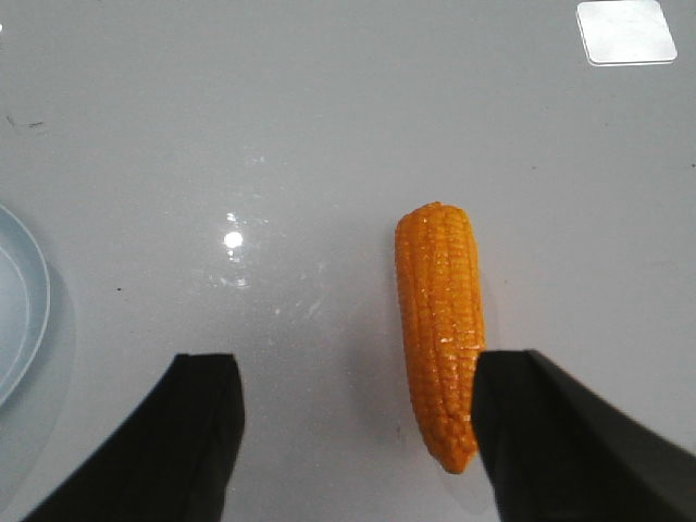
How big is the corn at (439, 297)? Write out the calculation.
True span ≈ 13.4 cm
Edge pixels: (430, 204), (458, 472)
Apparent span = √((458 - 430)² + (472 - 204)²) = 269 px
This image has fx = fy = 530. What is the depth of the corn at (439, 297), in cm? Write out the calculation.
Depth = focal length × true span / apparent span = 530 × 13.4 / 269 = 26.4 cm
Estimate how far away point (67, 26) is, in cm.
43.6
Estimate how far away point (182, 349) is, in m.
0.305
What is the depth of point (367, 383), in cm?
29.1
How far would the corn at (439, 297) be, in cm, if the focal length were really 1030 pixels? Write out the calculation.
Depth = focal length × true span / apparent span = 1030 × 13.4 / 269 = 51.3 cm
